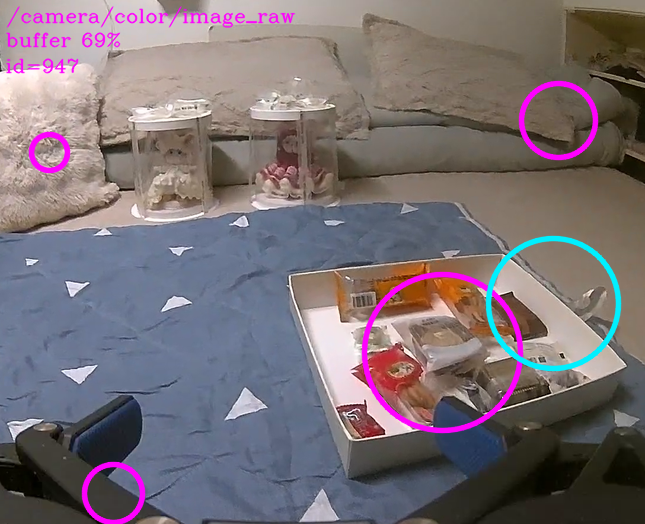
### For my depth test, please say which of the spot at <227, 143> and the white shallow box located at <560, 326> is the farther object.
the spot at <227, 143>

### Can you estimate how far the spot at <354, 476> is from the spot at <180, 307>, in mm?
about 341 mm

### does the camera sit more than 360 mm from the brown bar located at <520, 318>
yes

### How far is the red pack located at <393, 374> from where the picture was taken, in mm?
about 408 mm

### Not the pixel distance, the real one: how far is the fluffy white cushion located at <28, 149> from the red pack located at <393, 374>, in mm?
about 813 mm

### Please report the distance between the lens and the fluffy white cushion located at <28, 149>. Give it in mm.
about 737 mm

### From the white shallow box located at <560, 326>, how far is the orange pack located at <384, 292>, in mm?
about 232 mm

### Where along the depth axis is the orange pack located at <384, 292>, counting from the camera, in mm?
about 546 mm

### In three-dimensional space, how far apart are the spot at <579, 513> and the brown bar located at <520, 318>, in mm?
about 514 mm

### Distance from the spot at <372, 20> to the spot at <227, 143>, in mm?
about 709 mm

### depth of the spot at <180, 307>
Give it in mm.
about 566 mm

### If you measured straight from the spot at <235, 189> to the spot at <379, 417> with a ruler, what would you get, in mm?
about 793 mm

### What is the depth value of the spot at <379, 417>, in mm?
about 396 mm

